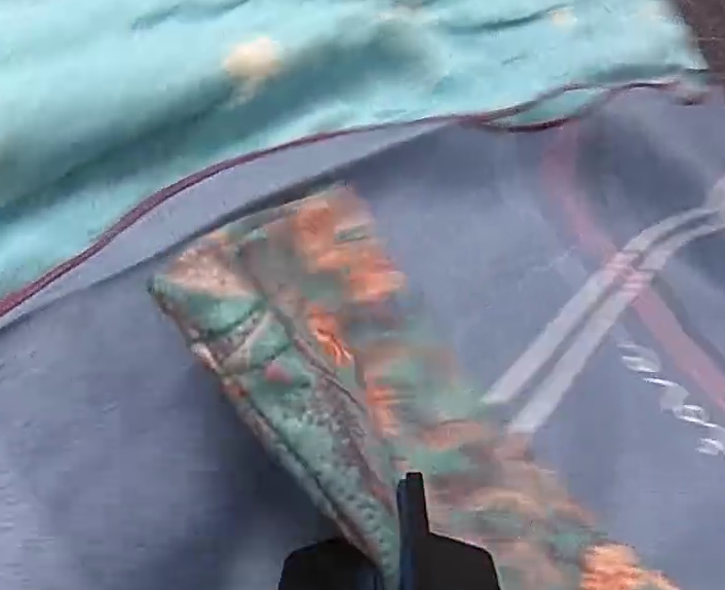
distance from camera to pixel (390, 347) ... 14.2 centimeters
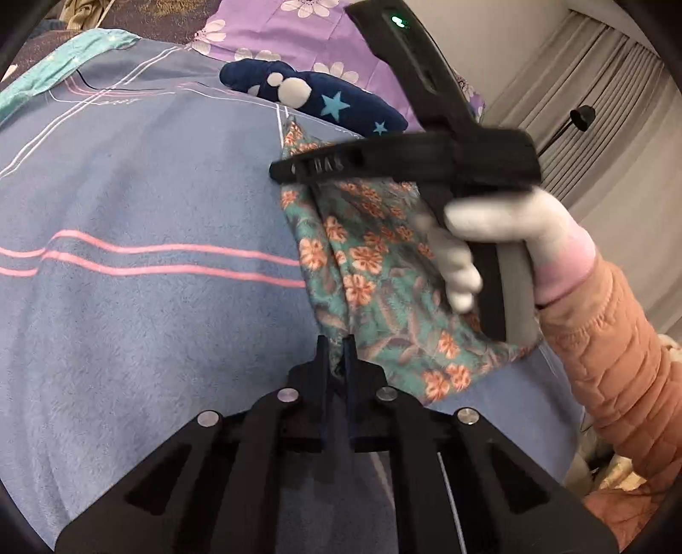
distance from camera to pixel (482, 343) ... 16.8 centimeters
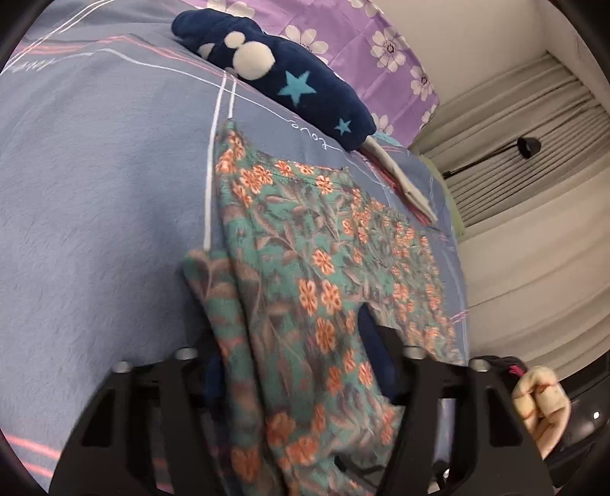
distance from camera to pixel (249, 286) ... 10.2 centimeters
